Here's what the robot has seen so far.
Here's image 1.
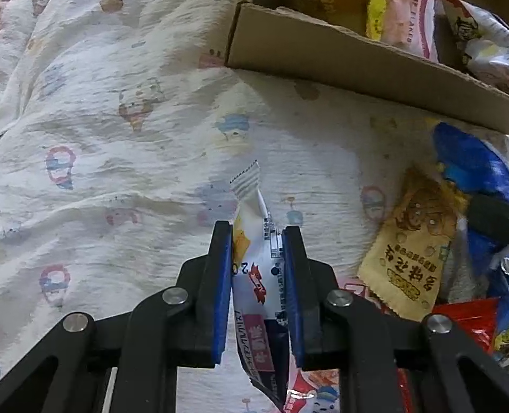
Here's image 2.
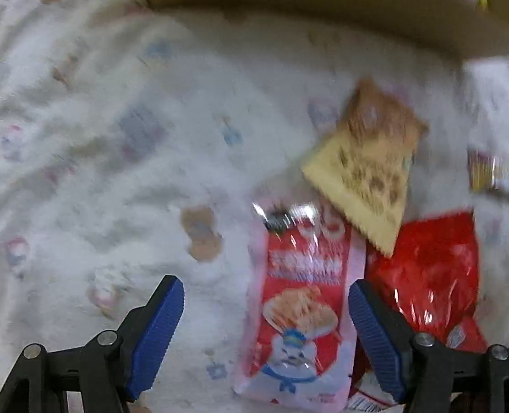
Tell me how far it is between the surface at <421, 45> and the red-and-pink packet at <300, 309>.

About 22.0 cm.

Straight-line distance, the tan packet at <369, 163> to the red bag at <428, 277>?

About 6.7 cm.

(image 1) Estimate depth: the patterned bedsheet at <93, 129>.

About 17.7 cm.

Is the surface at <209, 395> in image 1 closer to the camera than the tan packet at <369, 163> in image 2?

No.

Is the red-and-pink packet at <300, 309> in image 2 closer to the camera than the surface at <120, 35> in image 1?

Yes.

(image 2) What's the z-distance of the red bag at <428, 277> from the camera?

About 11.5 cm.

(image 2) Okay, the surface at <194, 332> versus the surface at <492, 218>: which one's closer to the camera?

The surface at <194, 332>.

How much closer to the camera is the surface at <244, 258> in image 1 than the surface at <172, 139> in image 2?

2.7 cm.

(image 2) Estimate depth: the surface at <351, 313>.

About 10.8 cm.

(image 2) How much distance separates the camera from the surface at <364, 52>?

About 16.4 cm.

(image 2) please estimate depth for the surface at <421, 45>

About 17.3 cm.

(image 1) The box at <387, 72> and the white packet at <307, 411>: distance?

About 19.5 cm.

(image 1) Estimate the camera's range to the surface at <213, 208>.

About 17.9 cm.

